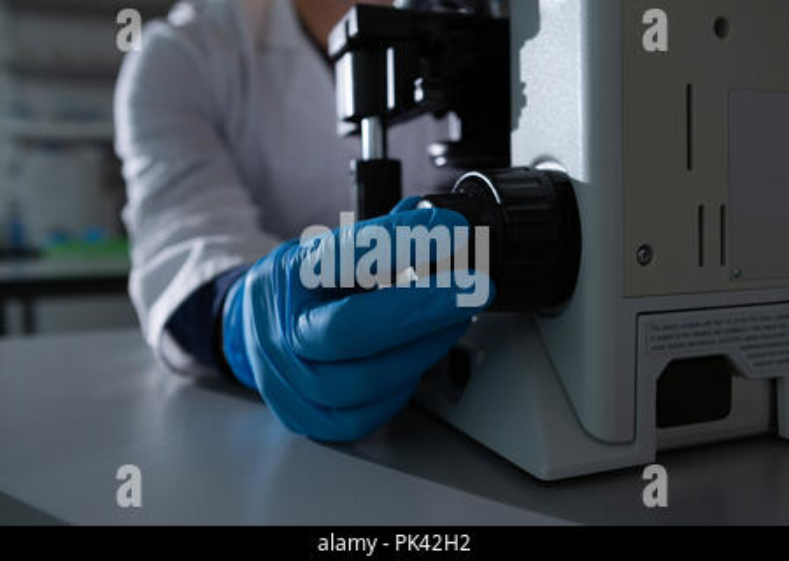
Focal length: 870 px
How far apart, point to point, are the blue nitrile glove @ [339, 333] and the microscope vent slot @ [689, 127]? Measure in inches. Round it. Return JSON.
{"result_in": 8}
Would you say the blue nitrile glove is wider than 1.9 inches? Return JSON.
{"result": true}
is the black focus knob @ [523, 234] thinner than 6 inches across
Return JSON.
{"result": true}
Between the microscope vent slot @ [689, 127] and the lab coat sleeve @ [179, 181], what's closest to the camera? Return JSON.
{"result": "microscope vent slot"}
